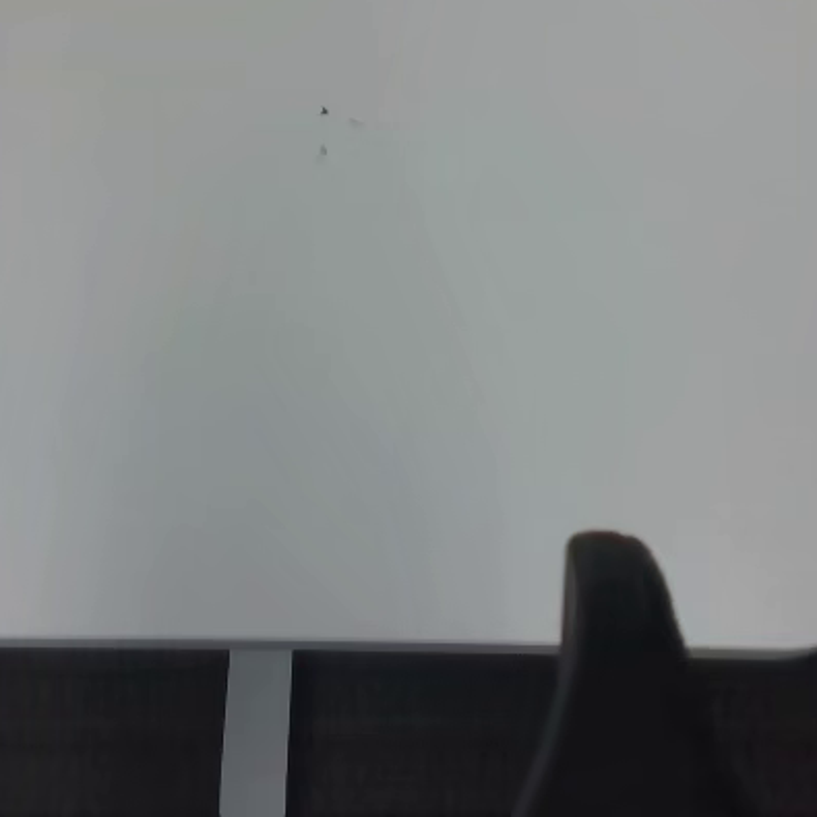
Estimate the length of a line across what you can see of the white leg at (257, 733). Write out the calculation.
Real size ~ 6.1 cm
Edges: (225, 732), (289, 735)
Size in pixels = sqrt((289 - 225)**2 + (735 - 732)**2) = 64 px
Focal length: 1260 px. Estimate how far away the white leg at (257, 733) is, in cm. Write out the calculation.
Depth = focal length * real size / size in pixels = 1260 * 6.1 / 64 = 120.1 cm
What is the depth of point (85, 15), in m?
0.596
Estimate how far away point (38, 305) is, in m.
0.530
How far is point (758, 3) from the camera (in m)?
0.596
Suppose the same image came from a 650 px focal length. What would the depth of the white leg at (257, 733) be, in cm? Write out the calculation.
Depth = focal length * real size / size in pixels = 650 * 6.1 / 64 = 62.0 cm
